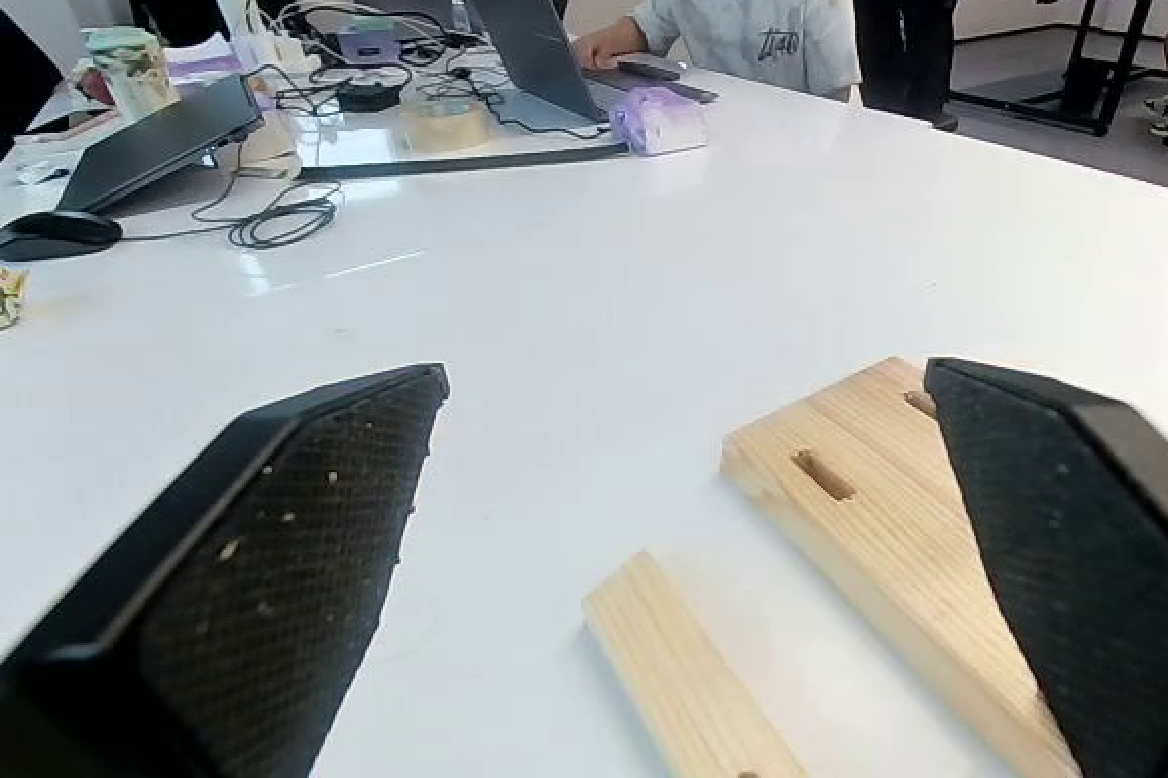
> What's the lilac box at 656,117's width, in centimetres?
About 8.4 centimetres.
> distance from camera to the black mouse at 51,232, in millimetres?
About 559 millimetres.
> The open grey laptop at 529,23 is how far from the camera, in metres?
About 0.894 metres.
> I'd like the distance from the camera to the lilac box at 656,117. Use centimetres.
About 77.0 centimetres.
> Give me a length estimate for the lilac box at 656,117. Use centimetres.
About 11.9 centimetres.
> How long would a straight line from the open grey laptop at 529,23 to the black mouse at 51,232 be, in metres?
About 0.615 metres.
